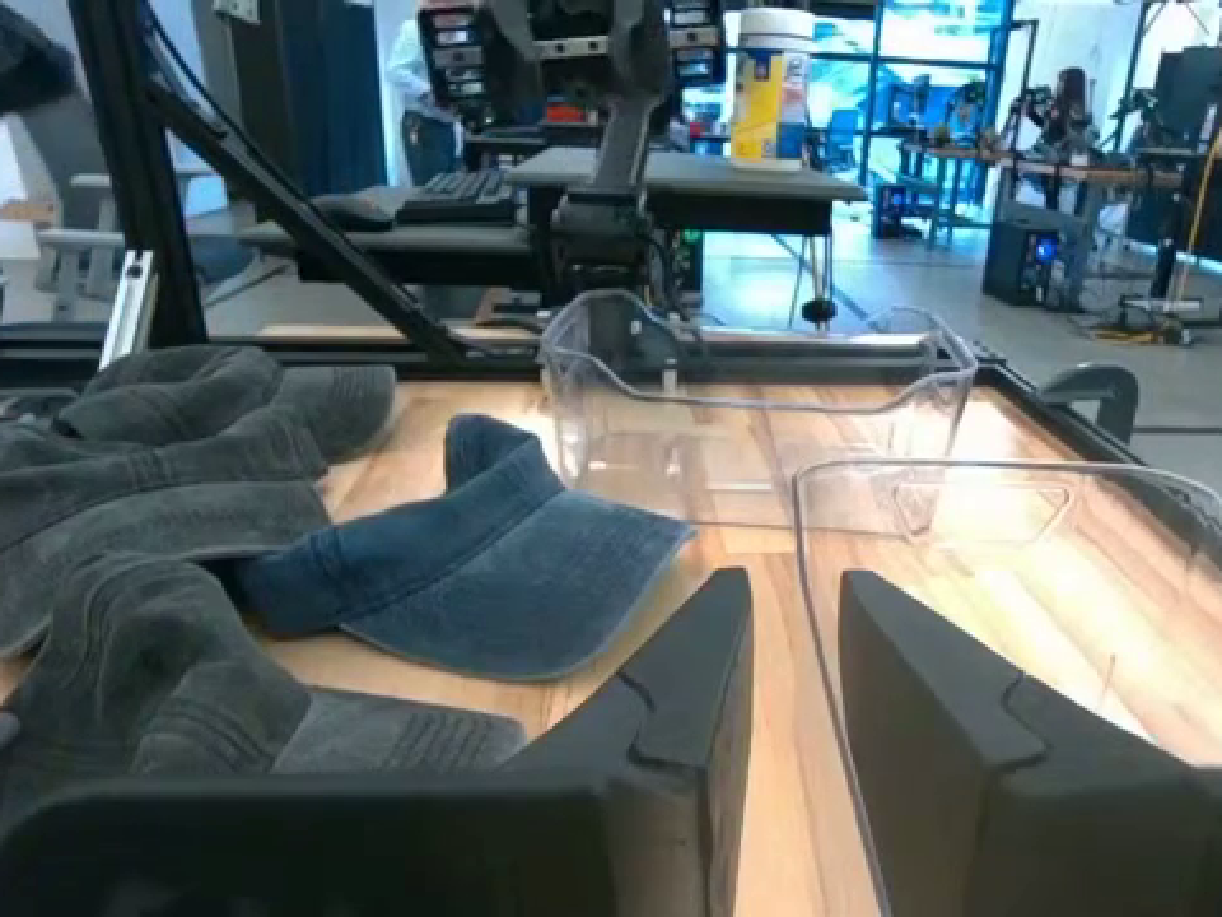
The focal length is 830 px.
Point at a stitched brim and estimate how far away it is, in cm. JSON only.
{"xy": [530, 610], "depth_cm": 37.8}
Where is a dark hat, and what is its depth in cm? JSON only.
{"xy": [166, 396], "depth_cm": 50.9}
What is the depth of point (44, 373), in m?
0.671
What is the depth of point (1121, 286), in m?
5.092
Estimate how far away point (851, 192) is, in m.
1.117
